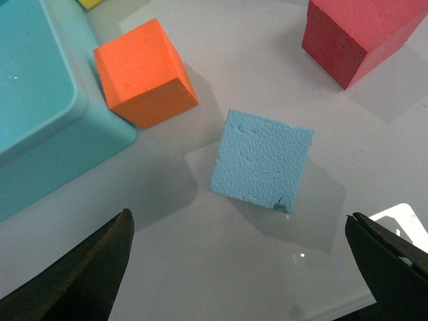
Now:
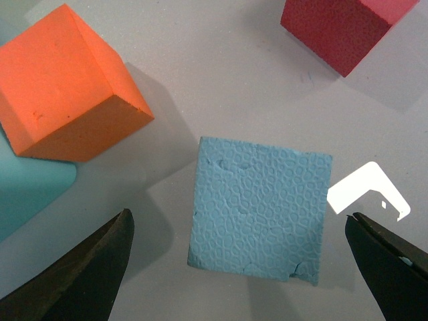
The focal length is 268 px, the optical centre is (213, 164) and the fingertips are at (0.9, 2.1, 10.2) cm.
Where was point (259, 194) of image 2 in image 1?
[261, 150]
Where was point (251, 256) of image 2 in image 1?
[250, 189]
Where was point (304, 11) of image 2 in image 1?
[316, 38]
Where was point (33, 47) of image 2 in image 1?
[130, 42]
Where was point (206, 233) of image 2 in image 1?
[223, 170]
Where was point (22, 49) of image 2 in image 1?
[123, 44]
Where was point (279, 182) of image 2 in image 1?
[276, 144]
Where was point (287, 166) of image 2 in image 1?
[283, 134]
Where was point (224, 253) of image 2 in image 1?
[233, 185]
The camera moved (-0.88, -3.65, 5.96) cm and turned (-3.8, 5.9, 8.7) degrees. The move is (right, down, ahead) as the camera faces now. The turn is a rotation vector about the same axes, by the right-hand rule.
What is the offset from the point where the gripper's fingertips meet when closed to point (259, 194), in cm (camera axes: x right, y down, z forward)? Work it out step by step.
Same point in image 1: (261, 150)
Lens distortion: small
Corrected for the turn = (261, 150) rotated by (3.8, -5.9, -8.7) degrees = (229, 127)
Parallax in y = 127 − 194 = -67 px
Pixels from centre = 127 − 164 = -37 px
Depth = (focal length × move down − pixels from centre × move ahead) ÷ parallax = (268 × (-3.65) − (-37) × 5.96) ÷ (-67) = (-978.2 − (-220.52)) ÷ (-67) = -757.68 ÷ (-67) = 11.3 cm
Right of the camera = (x − centre x) × depth ÷ focal length = (259 − 213) × 11.3 ÷ 268 = 1.9 cm
Down from the camera = (y − centre y) × depth ÷ focal length = (194 − 164) × 11.3 ÷ 268 = 1.3 cm
Offset = (right, down, depth) − fingertips = (1.9, 1.3, 11.3) − (0.9, 2.1, 10.2) = (1.0, -0.8, 1.1) cm
Between the fingers? maybe
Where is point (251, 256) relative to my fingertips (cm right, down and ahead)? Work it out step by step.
Same point in image 1: (250, 189)
Lens distortion: small
Corrected for the turn = (250, 189) rotated by (3.8, -5.9, -8.7) degrees = (224, 167)
Parallax in y = 167 − 256 = -89 px
Pixels from centre = 167 − 164 = 3 px
Depth = (focal length × move down − pixels from centre × move ahead) ÷ parallax = (268 × (-3.65) − 3 × 5.96) ÷ (-89) = (-978.2 − 17.88) ÷ (-89) = -996.08 ÷ (-89) = 11.2 cm
Right of the camera = (x − centre x) × depth ÷ focal length = (251 − 213) × 11.2 ÷ 268 = 1.6 cm
Down from the camera = (y − centre y) × depth ÷ focal length = (256 − 164) × 11.2 ÷ 268 = 3.8 cm
Offset = (right, down, depth) − fingertips = (1.6, 3.8, 11.2) − (0.9, 2.1, 10.2) = (0.7, 1.7, 1.0) cm
Between the fingers? no
